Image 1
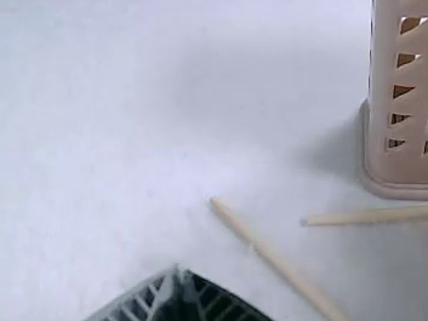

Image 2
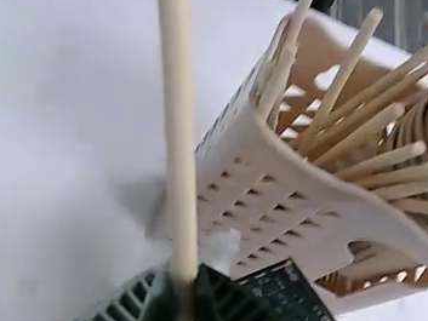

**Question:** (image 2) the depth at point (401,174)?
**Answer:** Point (401,174) lies at roughly 0.222 m from the camera.

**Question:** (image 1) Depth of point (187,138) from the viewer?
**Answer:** Point (187,138) appears at a camera distance of 0.313 m.

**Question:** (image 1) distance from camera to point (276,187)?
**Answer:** Point (276,187) has a depth from the camera of 0.278 m.

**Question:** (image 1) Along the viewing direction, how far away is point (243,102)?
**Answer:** Looking through the camera, point (243,102) is about 0.324 m away.

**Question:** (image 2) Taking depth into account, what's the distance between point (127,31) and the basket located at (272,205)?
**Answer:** Taking depth into account, point (127,31) and the basket located at (272,205) are 0.213 m apart.

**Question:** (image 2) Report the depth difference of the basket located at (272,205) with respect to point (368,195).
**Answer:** Subtracting the depth of point (368,195) from that of the basket located at (272,205) gives 0.035 m.

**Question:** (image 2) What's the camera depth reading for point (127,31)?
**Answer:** The camera sees point (127,31) at a depth of 0.418 m.

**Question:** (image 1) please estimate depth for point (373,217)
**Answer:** Point (373,217) has a depth from the camera of 0.255 m.

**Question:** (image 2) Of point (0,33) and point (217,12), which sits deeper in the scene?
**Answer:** Of point (0,33) and point (217,12), the one with the larger depth is point (217,12).

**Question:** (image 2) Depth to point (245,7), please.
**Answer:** From the lens, point (245,7) is about 0.474 m away.

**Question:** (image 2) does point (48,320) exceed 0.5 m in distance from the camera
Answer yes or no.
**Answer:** No

